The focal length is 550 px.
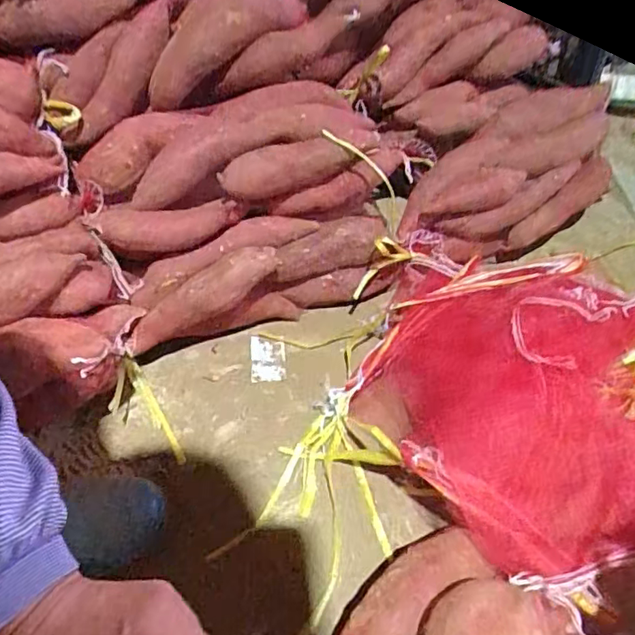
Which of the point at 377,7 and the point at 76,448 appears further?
the point at 377,7

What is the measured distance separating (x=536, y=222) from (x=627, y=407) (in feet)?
0.807

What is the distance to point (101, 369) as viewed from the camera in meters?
0.505

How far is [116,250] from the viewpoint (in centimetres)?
59.2

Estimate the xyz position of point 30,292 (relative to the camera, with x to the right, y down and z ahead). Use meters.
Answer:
(-0.275, -0.024, 0.523)

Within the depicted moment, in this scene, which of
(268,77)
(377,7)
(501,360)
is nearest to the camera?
(501,360)

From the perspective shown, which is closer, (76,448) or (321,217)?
(76,448)

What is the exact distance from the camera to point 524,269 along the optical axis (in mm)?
570

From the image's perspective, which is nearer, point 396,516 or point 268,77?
point 396,516

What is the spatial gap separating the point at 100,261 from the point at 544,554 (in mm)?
500

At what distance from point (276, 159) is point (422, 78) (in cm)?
29.4

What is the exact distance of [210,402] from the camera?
0.587 metres

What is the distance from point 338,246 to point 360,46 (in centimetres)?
29.7

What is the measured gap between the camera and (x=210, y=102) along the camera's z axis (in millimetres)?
608

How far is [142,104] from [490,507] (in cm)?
54.4

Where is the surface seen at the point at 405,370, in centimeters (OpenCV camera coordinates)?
(8.6, 5.2, 53.4)

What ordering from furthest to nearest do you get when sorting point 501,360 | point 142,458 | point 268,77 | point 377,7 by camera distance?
point 377,7
point 268,77
point 142,458
point 501,360

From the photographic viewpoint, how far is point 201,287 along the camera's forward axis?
1.829ft

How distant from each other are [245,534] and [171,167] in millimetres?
355

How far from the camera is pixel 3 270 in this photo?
0.519 m

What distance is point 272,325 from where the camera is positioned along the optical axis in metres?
0.654

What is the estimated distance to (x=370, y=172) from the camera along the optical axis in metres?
0.607

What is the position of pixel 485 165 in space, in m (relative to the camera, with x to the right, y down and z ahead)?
(0.201, -0.183, 0.656)
